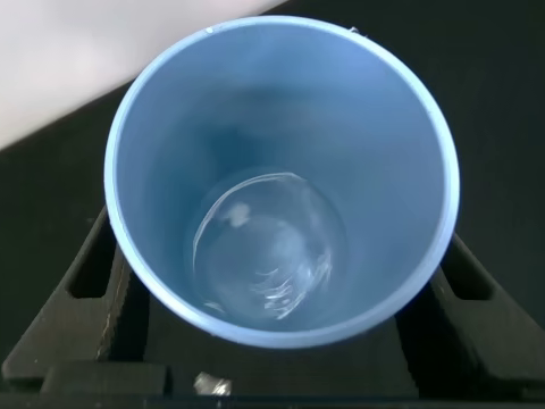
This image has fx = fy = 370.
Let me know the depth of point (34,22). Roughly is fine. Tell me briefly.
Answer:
Around 275 mm.
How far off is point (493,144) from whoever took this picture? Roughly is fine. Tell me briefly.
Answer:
359 mm.
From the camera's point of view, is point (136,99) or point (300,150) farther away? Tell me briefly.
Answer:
It would be point (300,150).
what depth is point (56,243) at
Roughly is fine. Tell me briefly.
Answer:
295 mm, roughly.
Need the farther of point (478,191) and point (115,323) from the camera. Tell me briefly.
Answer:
It would be point (478,191).
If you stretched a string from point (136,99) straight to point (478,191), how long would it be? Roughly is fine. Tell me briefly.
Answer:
335 mm or so.
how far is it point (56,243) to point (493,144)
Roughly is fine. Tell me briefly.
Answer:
They're about 401 mm apart.
